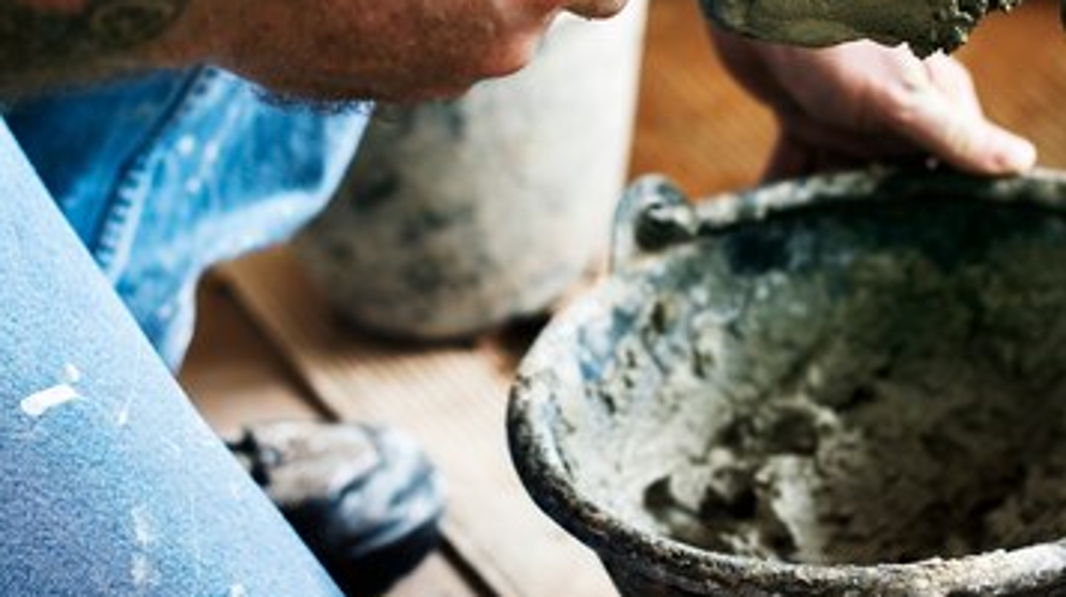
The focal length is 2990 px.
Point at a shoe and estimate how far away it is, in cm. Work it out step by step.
Pixel: (350, 497)
Edges: (246, 428), (425, 553)
Apparent size = √((425 - 246)² + (553 - 428)²) = 218 px
Real size ≈ 9.7 cm
Distance from the camera = focal length · real size / apparent size = 2990 · 9.7 / 218 = 133.0 cm
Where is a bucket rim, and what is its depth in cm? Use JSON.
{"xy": [933, 574], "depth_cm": 99.7}
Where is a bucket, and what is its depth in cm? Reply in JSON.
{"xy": [488, 189], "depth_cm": 152.1}
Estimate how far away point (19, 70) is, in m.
0.966
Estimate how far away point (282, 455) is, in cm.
133.5
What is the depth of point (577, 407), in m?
1.145
